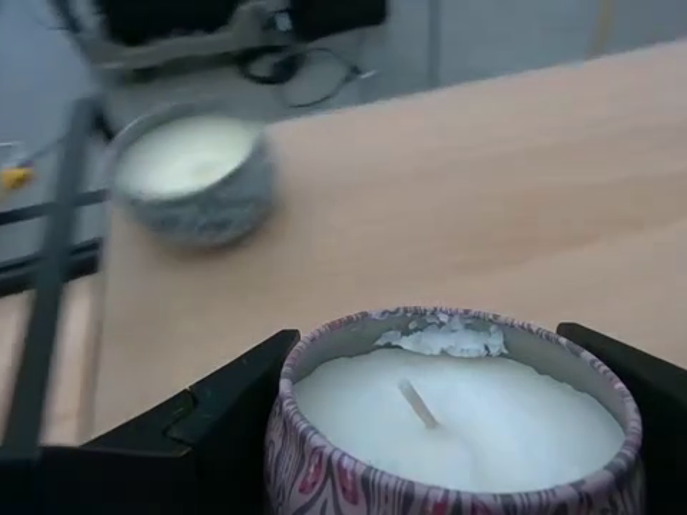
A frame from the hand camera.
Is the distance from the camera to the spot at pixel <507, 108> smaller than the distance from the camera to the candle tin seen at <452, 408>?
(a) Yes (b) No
b
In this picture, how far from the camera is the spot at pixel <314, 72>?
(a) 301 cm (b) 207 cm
b
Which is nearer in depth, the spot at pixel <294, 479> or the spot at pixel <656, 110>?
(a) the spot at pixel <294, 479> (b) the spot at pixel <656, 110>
a
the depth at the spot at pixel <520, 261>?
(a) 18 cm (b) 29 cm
a
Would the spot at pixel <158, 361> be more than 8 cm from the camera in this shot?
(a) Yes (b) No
a
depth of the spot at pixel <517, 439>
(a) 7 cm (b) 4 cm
a
